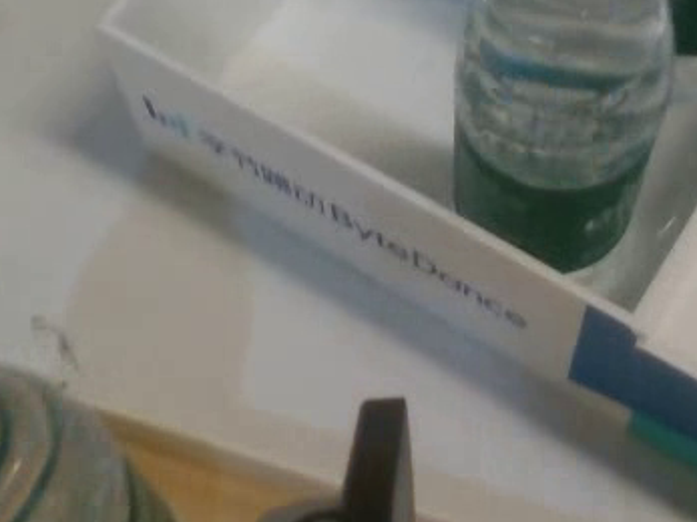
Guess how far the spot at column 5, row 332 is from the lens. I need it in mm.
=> 437 millimetres
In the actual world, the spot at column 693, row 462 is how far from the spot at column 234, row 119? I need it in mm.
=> 187 millimetres
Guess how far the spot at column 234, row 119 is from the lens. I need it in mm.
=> 389 millimetres
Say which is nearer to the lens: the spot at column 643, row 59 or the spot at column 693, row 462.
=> The spot at column 643, row 59
